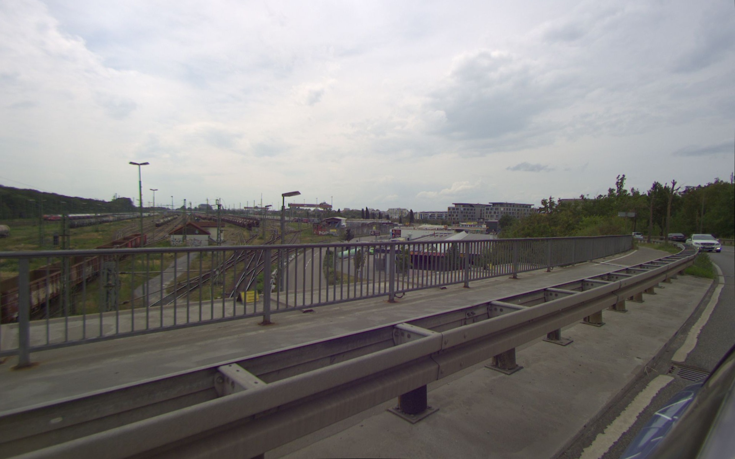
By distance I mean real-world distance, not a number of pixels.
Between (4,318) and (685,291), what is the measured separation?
40401 millimetres

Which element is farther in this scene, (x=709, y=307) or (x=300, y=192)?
(x=300, y=192)

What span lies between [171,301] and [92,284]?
42.0m

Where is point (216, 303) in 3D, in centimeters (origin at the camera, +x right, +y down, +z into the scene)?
(-1545, 797, 4027)

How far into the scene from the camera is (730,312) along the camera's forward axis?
6.71 m

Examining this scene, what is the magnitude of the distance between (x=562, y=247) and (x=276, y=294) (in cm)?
3621

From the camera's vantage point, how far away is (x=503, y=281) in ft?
29.0

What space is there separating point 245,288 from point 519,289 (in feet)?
149

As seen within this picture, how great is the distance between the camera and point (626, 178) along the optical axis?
59547 mm

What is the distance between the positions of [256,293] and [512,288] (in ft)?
136

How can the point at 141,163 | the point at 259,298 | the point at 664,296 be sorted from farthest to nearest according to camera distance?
the point at 259,298, the point at 141,163, the point at 664,296

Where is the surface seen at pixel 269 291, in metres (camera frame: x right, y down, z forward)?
(-10.99, 7.48, 44.77)

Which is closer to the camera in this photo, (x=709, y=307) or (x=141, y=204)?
(x=709, y=307)

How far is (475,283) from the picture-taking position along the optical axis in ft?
27.7

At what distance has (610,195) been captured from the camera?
2424 inches

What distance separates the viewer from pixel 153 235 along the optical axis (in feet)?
193

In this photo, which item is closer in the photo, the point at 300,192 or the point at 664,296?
the point at 664,296

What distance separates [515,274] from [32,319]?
4194cm

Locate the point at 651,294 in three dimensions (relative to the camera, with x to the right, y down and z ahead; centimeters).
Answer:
(585, 136, 770)

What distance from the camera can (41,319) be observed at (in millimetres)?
33520

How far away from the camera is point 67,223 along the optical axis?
29.9m

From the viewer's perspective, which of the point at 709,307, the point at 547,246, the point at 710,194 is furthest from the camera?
the point at 710,194

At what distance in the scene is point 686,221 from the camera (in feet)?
253
